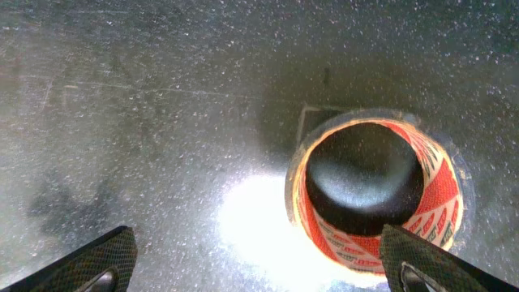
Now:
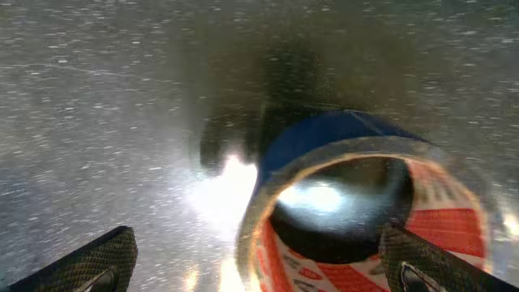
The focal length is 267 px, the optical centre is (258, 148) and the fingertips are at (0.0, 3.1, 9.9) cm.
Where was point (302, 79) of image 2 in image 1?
[331, 91]
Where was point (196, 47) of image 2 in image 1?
[261, 74]
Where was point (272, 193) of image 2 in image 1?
[306, 148]
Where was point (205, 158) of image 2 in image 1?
[263, 148]
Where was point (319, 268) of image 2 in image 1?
[352, 240]
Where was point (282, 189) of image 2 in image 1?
[313, 145]
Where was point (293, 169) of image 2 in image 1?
[319, 131]
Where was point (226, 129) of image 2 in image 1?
[279, 127]
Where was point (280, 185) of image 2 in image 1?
[312, 142]
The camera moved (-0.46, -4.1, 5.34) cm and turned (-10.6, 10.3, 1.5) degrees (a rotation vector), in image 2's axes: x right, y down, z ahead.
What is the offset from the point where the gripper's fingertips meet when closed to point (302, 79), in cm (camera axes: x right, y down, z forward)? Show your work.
Match in image 1: (331, 91)
Lens distortion: small
With the camera's turn undone = (331, 91) rotated by (10.6, -10.3, -1.5) degrees = (282, 38)
Shift in y = 38 - 79 = -41 px
Pixels from centre = 38 - 148 = -110 px
Depth = (focal length × move down - pixels from centre × move ahead) / shift = (267 × (-4.1) - (-110) × 5.34) / (-41) = (-1094.7 - (-587.4)) / (-41) = -507.3 / (-41) = 12.4 cm
Right of the camera = (x - centre x) × depth / focal length = (302 - 258) × 12.4 / 267 = 2.0 cm
Down from the camera = (y - centre y) × depth / focal length = (79 - 148) × 12.4 / 267 = -3.2 cm
Offset = (right, down, depth) - fingertips = (2.0, -3.2, 12.4) - (0.0, 3.1, 9.9) = (2.0, -6.3, 2.5) cm
Would the fingertips close on that exact spot? no
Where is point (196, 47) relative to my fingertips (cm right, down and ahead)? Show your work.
Match in image 1: (261, 74)
Lens distortion: small
With the camera's turn undone = (261, 74) rotated by (10.6, -10.3, -1.5) degrees = (208, 16)
Shift in y = 16 - 47 = -31 px
Pixels from centre = 16 - 148 = -132 px
Depth = (focal length × move down - pixels from centre × move ahead) / shift = (267 × (-4.1) - (-132) × 5.34) / (-31) = (-1094.7 - (-704.88)) / (-31) = -389.82 / (-31) = 12.6 cm
Right of the camera = (x - centre x) × depth / focal length = (196 - 258) × 12.6 / 267 = -2.9 cm
Down from the camera = (y - centre y) × depth / focal length = (47 - 148) × 12.6 / 267 = -4.8 cm
Offset = (right, down, depth) - fingertips = (-2.9, -4.8, 12.6) - (0.0, 3.1, 9.9) = (-2.9, -7.9, 2.7) cm
Would the fingertips close on that exact spot? no
